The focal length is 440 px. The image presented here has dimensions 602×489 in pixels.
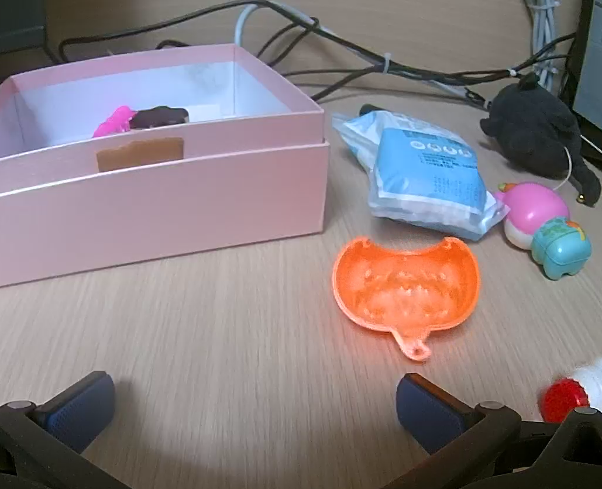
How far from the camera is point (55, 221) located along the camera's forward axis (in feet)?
0.576

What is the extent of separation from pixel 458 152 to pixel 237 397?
18.4cm

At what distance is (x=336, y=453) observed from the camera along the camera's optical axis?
135mm

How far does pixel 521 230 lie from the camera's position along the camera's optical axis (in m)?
0.227

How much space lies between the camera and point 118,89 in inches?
12.82

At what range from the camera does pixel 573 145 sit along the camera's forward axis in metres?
0.304

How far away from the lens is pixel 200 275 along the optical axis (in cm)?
20.2

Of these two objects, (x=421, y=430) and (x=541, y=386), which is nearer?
(x=421, y=430)

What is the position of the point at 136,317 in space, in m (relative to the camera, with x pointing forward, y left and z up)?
(0.177, 0.071, -0.031)

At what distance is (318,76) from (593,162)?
1.047 ft

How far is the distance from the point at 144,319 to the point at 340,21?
39.0cm

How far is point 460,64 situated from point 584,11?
0.562 feet

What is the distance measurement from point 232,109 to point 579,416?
347 mm

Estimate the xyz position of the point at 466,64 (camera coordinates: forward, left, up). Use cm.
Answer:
(46.5, -20.0, 21.5)

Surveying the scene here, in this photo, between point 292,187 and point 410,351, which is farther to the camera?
point 292,187

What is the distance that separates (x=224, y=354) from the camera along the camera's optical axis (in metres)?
0.167

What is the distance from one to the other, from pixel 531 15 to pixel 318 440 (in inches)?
20.95

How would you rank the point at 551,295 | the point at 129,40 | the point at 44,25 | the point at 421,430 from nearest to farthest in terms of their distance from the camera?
the point at 421,430 < the point at 551,295 < the point at 44,25 < the point at 129,40

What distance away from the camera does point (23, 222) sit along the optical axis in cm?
16.9

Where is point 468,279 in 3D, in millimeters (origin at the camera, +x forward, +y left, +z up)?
(172, -69, -13)

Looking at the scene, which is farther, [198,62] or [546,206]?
[198,62]

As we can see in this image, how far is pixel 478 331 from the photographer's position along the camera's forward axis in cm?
18.6

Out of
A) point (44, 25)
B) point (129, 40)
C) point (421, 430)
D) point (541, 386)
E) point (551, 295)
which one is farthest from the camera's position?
point (129, 40)
